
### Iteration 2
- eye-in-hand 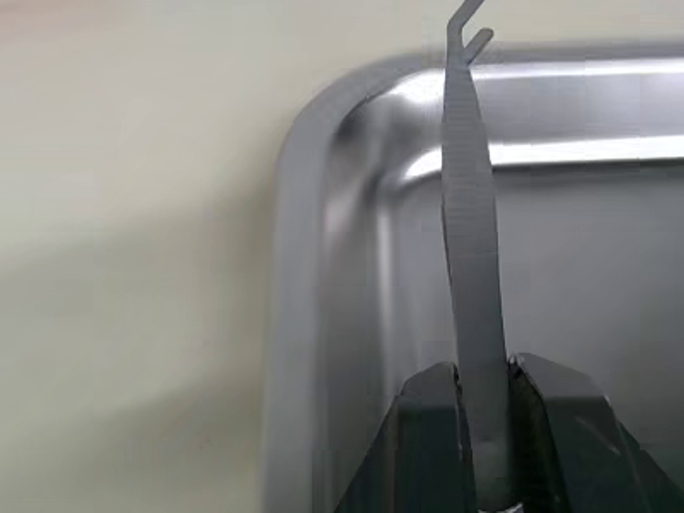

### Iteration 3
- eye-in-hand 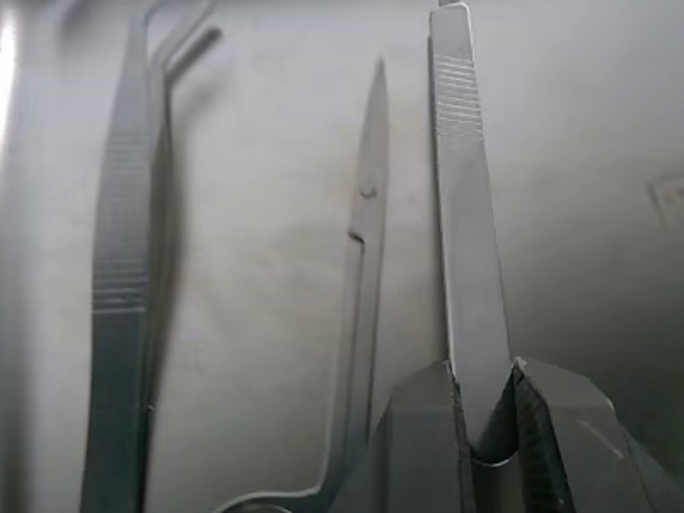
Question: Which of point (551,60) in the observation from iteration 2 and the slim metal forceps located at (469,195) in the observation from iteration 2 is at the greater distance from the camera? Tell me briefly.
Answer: Looks like point (551,60) in the observation from iteration 2.

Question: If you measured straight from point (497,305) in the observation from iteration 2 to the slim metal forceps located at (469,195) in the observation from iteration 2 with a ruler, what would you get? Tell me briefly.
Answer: It comes to 1.9 centimetres.

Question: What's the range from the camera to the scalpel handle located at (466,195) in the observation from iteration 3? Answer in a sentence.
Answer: The camera is 12.2 centimetres from the scalpel handle located at (466,195) in the observation from iteration 3.

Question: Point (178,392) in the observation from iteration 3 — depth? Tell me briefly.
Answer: Looks like 11.9 centimetres.

